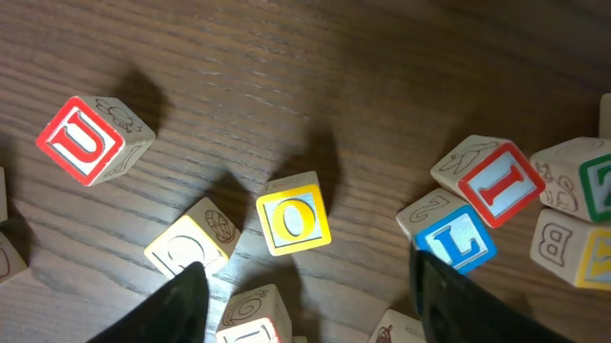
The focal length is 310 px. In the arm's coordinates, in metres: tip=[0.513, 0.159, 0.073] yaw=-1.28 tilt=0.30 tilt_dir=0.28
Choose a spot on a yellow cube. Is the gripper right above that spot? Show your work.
Yellow cube: pixel (291, 211)
Where the gripper would land: (302, 231)
Error right in the picture ≈ -0.005 m
Error up in the picture ≈ 0.010 m
Picture right, in the arm's axes = (cos(yaw), sin(yaw)) = (cos(-1.28), sin(-1.28)) = (0.287, -0.958)
Picture up, in the arm's axes = (-sin(yaw), cos(yaw)) = (0.958, 0.287)
Move = error right × picture right + error up × picture up = -0.005 × (0.287, -0.958) + 0.010 × (0.958, 0.287) = (0.008, 0.008) m
Goal = tip + move = (0.513, 0.159) + (0.008, 0.008) = (0.521, 0.167) m
Distance to move = √(0.008² + 0.008²) = 0.011 m
Lined up (within 0.02 m)? 0.011 < 0.02, so yes
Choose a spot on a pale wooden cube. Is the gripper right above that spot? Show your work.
Pale wooden cube: pixel (200, 238)
Where the gripper would land: (302, 231)
Error right in the picture ≈ -0.048 m
Error up in the picture ≈ -0.003 m
Picture right, in the arm's axes = (cos(yaw), sin(yaw)) = (cos(-1.28), sin(-1.28)) = (0.287, -0.958)
Picture up, in the arm's axes = (-sin(yaw), cos(yaw)) = (0.958, 0.287)
Move = error right × picture right + error up × picture up = -0.048 × (0.287, -0.958) + (-0.003) × (0.958, 0.287) = (-0.017, 0.045) m
Goal = tip + move = (0.513, 0.159) + (-0.017, 0.045) = (0.496, 0.204) m
Distance to move = √((-0.017)² + 0.045²) = 0.048 m
Lined up (within 0.02 m)? 0.048 ≥ 0.02, so no
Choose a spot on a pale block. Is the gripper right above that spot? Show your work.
Pale block: pixel (440, 222)
Where the gripper would land: (302, 231)
Error right in the picture ≈ 0.063 m
Error up in the picture ≈ 0.005 m
Picture right, in the arm's axes = (cos(yaw), sin(yaw)) = (cos(-1.28), sin(-1.28)) = (0.287, -0.958)
Picture up, in the arm's axes = (-sin(yaw), cos(yaw)) = (0.958, 0.287)
Move = error right × picture right + error up × picture up = 0.063 × (0.287, -0.958) + 0.005 × (0.958, 0.287) = (0.023, -0.059) m
Goal = tip + move = (0.513, 0.159) + (0.023, -0.059) = (0.536, 0.100) m
Distance to move = √(0.023² + (-0.059)²) = 0.063 m
Lined up (within 0.02 m)? 0.063 ≥ 0.02, so no
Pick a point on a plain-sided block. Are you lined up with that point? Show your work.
Plain-sided block: pixel (96, 137)
Where the gripper would land: (302, 231)
Error right in the picture ≈ -0.092 m
Error up in the picture ≈ 0.043 m
Picture right, in the arm's axes = (cos(yaw), sin(yaw)) = (cos(-1.28), sin(-1.28)) = (0.287, -0.958)
Picture up, in the arm's axes = (-sin(yaw), cos(yaw)) = (0.958, 0.287)
Move = error right × picture right + error up × picture up = -0.092 × (0.287, -0.958) + 0.043 × (0.958, 0.287) = (0.015, 0.100) m
Goal = tip + move = (0.513, 0.159) + (0.015, 0.100) = (0.528, 0.259) m
Distance to move = √(0.015² + 0.100²) = 0.101 m
Lined up (within 0.02 m)? 0.101 ≥ 0.02, so no
